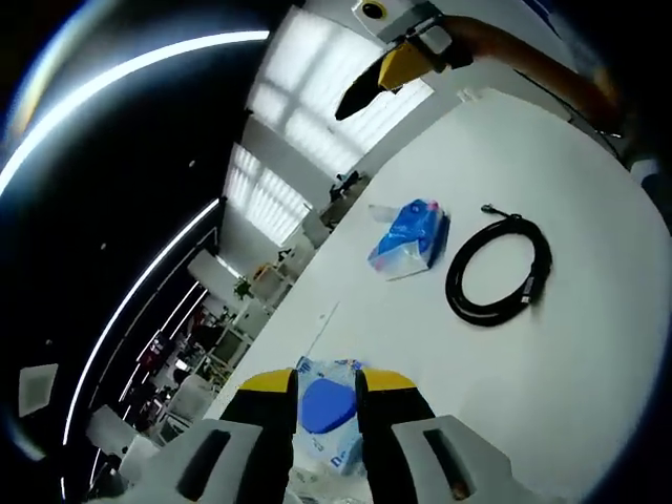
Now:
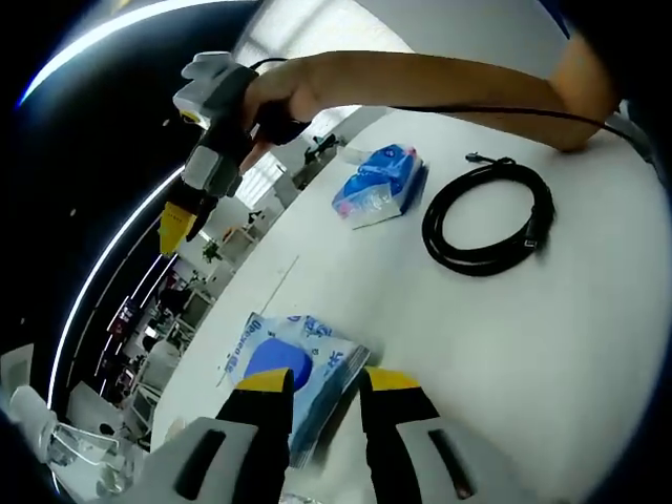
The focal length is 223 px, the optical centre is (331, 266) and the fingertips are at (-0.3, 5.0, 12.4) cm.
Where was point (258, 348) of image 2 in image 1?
[309, 386]
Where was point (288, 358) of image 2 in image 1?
[336, 395]
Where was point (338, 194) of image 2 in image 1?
[373, 251]
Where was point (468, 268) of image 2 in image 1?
[482, 319]
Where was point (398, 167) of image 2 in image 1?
[424, 224]
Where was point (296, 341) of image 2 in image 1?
[344, 381]
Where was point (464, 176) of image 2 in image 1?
[482, 231]
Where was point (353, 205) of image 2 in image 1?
[386, 261]
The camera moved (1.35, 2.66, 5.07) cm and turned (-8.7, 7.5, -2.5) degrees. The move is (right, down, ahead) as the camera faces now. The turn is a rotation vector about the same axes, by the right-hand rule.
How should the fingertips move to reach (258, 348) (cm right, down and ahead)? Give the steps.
Match in image 1: (309, 386)
Lens distortion: too large to triangulate
Depth by eye ~ 26.0 cm
Right of the camera ~ -9.2 cm
Down from the camera ~ 10.4 cm
From the fingertips = (right, down, depth) - fingertips = (-9.2, 10.4, 26.0) - (-0.3, 5.0, 12.4) = (-8.9, 5.4, 13.6) cm
Would the fingertips close on that exact spot? no
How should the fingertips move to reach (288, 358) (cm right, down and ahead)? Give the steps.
Match in image 1: (336, 395)
Lens distortion: too large to triangulate
Depth by eye ~ 20.2 cm
Right of the camera ~ -4.2 cm
Down from the camera ~ 9.0 cm
From the fingertips = (right, down, depth) - fingertips = (-4.2, 9.0, 20.2) - (-0.3, 5.0, 12.4) = (-3.9, 4.0, 7.8) cm
Would the fingertips close on that exact spot? no
